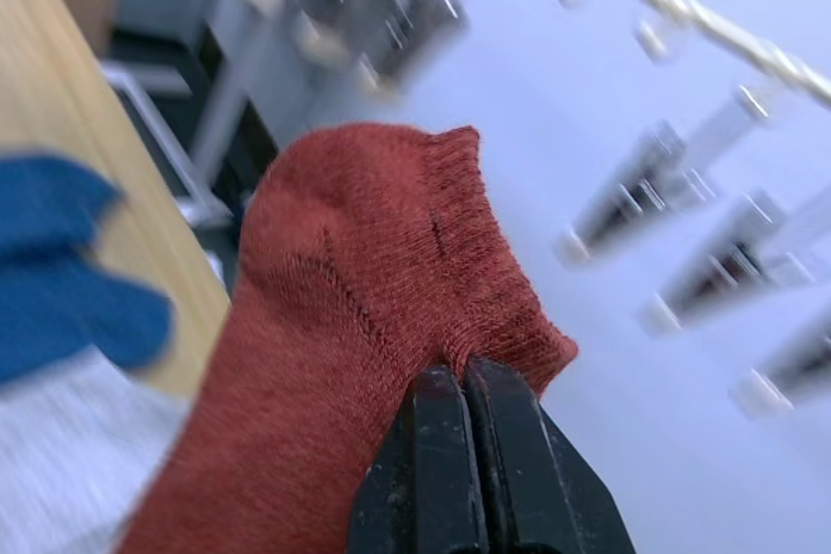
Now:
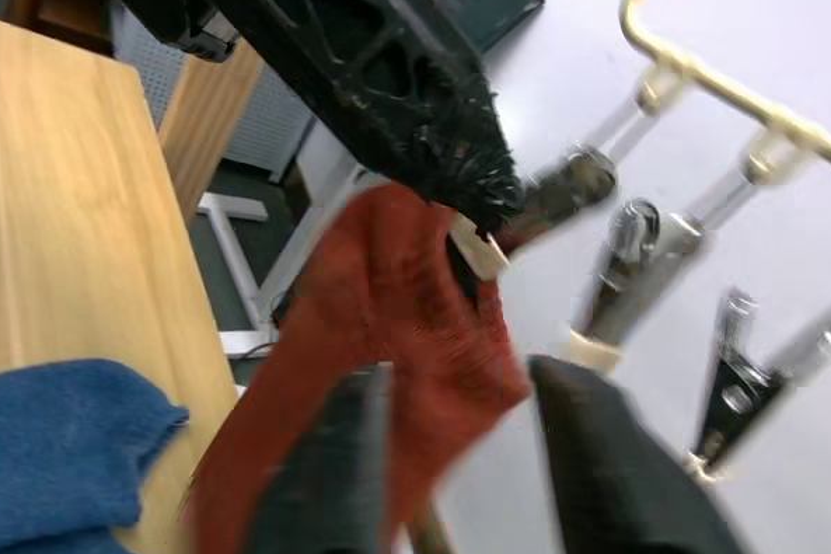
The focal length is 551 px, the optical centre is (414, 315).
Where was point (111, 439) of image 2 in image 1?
[70, 205]
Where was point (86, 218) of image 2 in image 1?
[1, 47]
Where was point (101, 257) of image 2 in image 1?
[25, 80]
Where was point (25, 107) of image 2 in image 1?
out of view
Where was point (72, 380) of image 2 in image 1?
[27, 167]
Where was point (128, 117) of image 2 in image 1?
out of view
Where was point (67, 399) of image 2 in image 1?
[28, 179]
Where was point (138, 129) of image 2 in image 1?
out of view
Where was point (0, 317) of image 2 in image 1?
out of view
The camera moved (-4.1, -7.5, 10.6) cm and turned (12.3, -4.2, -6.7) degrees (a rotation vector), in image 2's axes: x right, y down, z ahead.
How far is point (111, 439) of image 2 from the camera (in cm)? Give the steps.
Same point in image 1: (70, 205)
Lens distortion: small
Corrected for the turn = (70, 205) rotated by (-12.3, 4.2, 6.7) degrees = (139, 292)
Parallax in y = 292 − 439 = -147 px
Pixels from centre = 292 − 315 = -23 px
Depth = (focal length × move down − pixels from centre × move ahead) / parallax = (551 × (-7.5) − (-23) × 10.6) / (-147) = (-4132.5 − (-243.8)) / (-147) = -3888.7 / (-147) = 26.5 cm
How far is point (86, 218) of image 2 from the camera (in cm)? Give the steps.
Same point in image 1: (1, 47)
Lens distortion: small
Corrected for the turn = (1, 47) rotated by (-12.3, 4.2, 6.7) degrees = (113, 152)
Parallax in y = 152 − 218 = -66 px
Pixels from centre = 152 − 315 = -163 px
Depth = (focal length × move down − pixels from centre × move ahead) / parallax = (551 × (-7.5) − (-163) × 10.6) / (-66) = (-4132.5 − (-1727.8)) / (-66) = -2404.7 / (-66) = 36.4 cm
